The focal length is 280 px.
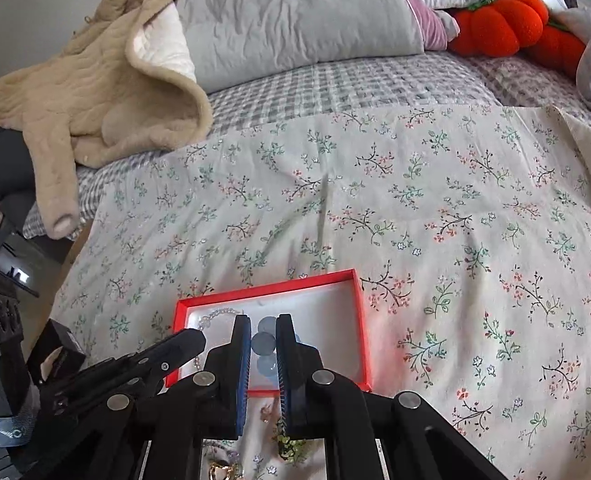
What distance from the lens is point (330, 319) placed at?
0.733ft

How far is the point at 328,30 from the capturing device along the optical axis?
50.1 cm

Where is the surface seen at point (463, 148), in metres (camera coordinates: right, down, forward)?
(0.245, -0.133, 0.339)

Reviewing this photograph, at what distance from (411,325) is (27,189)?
1.49 m

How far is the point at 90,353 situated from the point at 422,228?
19.41 inches

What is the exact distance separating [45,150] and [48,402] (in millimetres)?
1003

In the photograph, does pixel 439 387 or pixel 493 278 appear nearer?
pixel 439 387

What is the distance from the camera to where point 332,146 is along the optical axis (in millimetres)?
404

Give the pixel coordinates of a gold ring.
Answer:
(220, 476)

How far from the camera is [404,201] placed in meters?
0.33

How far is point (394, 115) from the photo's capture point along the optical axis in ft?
1.25

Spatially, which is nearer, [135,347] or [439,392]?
[439,392]

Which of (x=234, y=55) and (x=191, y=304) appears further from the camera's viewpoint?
(x=234, y=55)

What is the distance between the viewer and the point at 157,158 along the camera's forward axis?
508 millimetres

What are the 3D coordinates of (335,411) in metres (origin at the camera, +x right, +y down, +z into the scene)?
(0.011, 0.044, 0.063)

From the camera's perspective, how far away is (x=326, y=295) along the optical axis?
0.24 metres

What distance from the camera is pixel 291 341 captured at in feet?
0.32

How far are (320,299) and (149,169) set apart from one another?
0.48 m
